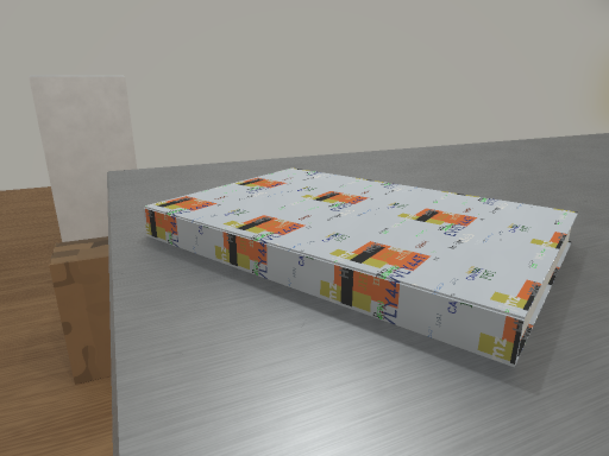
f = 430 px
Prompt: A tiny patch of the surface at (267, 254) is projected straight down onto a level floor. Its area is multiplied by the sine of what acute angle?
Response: 0 deg

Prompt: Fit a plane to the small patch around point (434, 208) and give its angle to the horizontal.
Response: 0 deg

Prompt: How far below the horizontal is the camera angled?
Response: 19 deg

